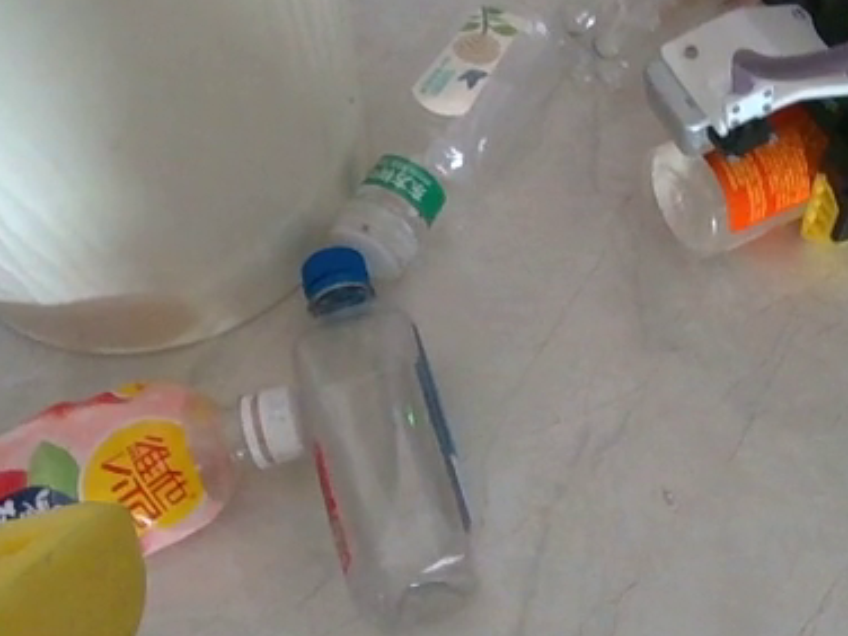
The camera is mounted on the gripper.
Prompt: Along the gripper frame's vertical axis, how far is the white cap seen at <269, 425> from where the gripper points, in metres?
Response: Down 0.156 m

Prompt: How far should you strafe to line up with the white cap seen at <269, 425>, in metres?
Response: Left 0.097 m

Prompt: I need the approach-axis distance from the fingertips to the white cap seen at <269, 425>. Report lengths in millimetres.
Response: Approximately 210 mm

